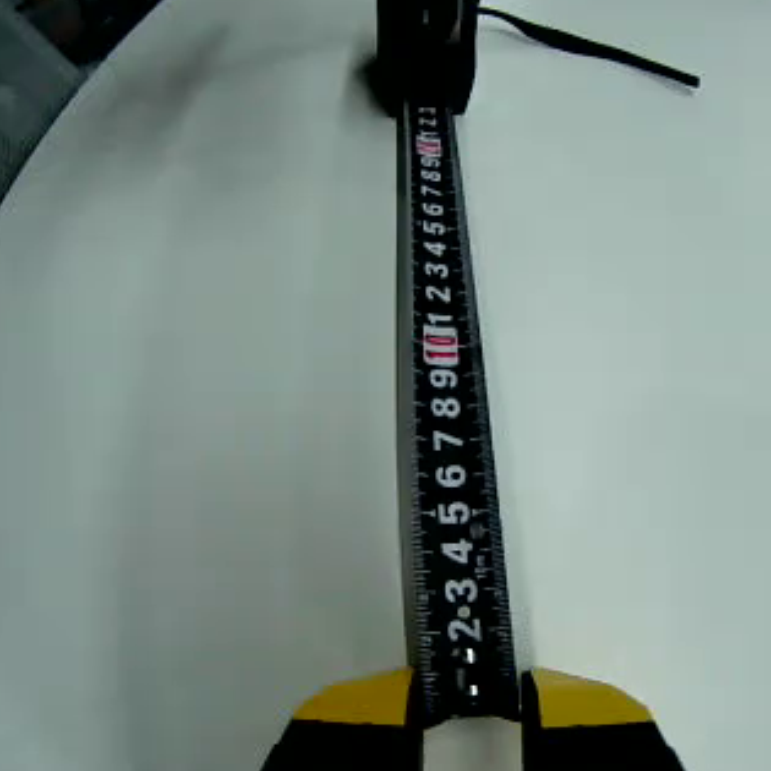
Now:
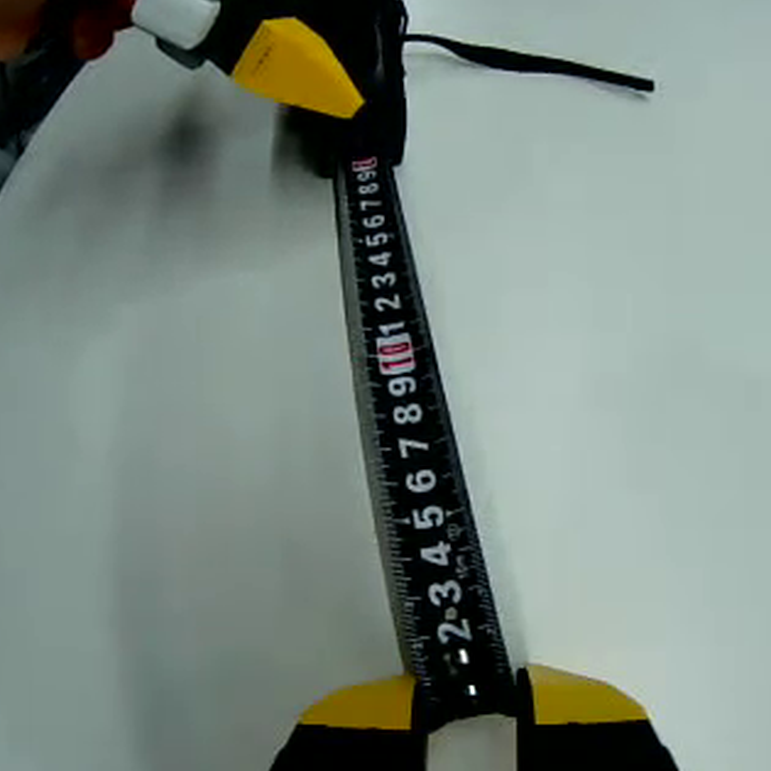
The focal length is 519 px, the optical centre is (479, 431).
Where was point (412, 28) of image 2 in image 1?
[484, 1]
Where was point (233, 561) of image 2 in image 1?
[258, 439]
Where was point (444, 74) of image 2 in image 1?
[509, 48]
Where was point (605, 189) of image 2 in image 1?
[647, 167]
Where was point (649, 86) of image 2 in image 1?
[696, 82]
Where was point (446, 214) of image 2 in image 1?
[499, 166]
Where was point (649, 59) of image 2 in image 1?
[703, 64]
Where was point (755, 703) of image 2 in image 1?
[740, 649]
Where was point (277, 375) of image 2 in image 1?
[326, 281]
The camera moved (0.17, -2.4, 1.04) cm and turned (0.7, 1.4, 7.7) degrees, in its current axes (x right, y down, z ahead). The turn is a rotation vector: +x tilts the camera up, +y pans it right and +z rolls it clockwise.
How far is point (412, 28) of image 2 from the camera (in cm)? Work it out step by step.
Match in image 1: (484, 1)
Lens distortion: too large to triangulate
Depth by eye: about 25.8 cm
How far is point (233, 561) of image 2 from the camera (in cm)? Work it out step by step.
Match in image 1: (258, 439)
Lens distortion: too large to triangulate
Depth by eye: about 13.3 cm
